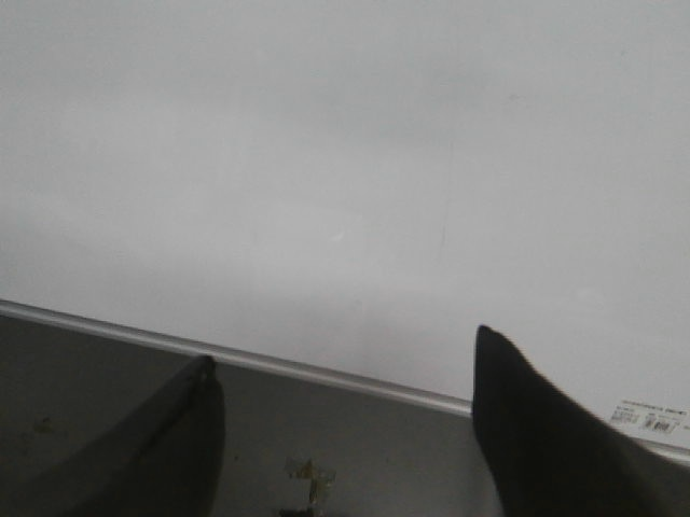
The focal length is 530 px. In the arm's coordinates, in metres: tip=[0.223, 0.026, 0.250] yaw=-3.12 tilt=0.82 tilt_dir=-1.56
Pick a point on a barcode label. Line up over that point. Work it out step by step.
Barcode label: at (649, 418)
Going straight down, the gripper lands at: (351, 496)
Error right in the image ≈ 0.225 m
Error up in the image ≈ 0.035 m
Image right, in the arm's axes = (cos(yaw), sin(yaw)) = (cos(-3.12), sin(-3.12)) = (-1.000, -0.022)
Image up, in the arm's axes = (-sin(yaw), cos(yaw)) = (0.022, -1.000)
Move = error right × image right + error up × image up = 0.225 × (-1.000, -0.022) + 0.035 × (0.022, -1.000) = (-0.224, -0.040) m
New position = tip + move = (0.223, 0.026) + (-0.224, -0.040) = (-0.001, -0.014) m
Length of the move = √((-0.224)² + (-0.040)²) = 0.228 m
Lined up already (within 0.02 m)? 0.228 ≥ 0.02, so no
